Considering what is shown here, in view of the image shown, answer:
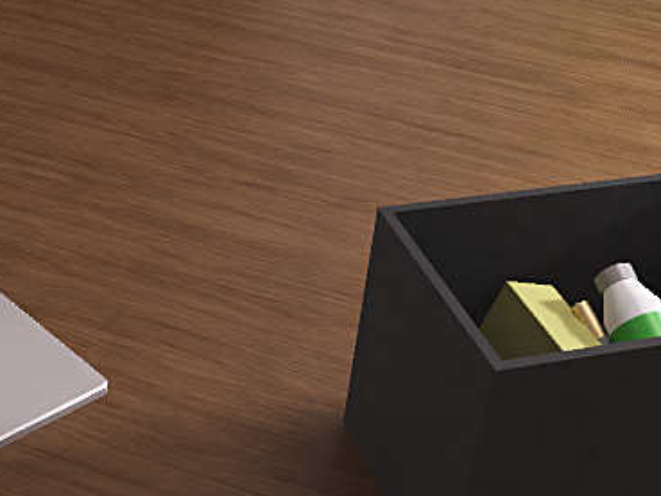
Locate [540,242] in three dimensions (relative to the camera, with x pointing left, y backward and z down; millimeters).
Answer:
(-168, -1114, -4)

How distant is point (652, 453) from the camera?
39.55 inches

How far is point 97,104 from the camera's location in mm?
1579

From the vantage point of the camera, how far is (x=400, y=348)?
1.032m

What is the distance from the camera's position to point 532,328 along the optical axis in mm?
1033

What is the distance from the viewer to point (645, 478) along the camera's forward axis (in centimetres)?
101.9

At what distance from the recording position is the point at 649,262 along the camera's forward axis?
1174mm

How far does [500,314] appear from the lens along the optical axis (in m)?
1.065

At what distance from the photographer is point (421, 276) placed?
98.2cm

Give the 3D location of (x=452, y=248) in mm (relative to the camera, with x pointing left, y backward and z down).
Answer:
(-96, -1082, 0)

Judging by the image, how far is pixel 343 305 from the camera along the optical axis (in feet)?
4.282
